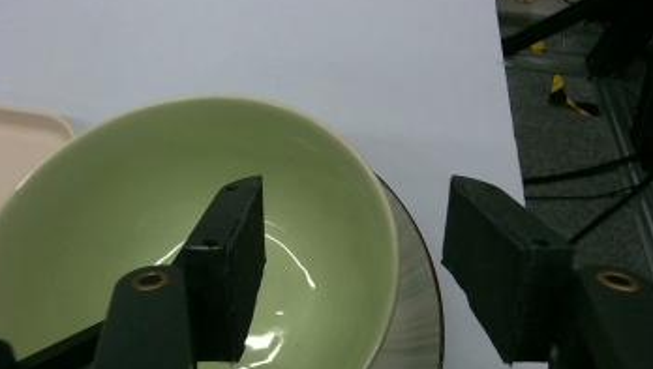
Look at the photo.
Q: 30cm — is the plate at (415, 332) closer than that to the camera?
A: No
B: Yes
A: B
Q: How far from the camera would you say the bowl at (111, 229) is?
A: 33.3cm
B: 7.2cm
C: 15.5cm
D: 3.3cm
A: C
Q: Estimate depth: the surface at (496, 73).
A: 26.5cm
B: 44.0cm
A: A
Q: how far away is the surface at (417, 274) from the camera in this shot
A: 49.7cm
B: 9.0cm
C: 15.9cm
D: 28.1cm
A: C
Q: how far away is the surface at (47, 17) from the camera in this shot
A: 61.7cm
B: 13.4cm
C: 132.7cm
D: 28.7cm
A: D
